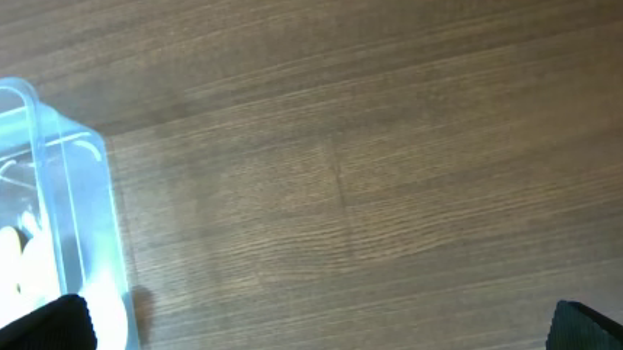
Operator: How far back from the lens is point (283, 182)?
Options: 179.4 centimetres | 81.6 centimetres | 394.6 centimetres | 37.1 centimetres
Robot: 37.1 centimetres
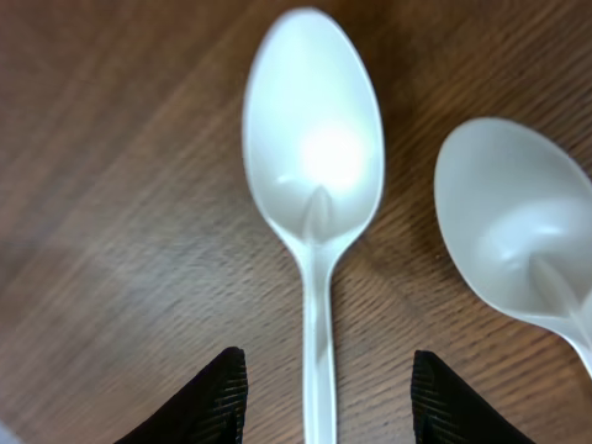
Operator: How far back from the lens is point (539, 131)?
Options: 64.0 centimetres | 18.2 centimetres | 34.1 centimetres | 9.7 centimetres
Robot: 9.7 centimetres
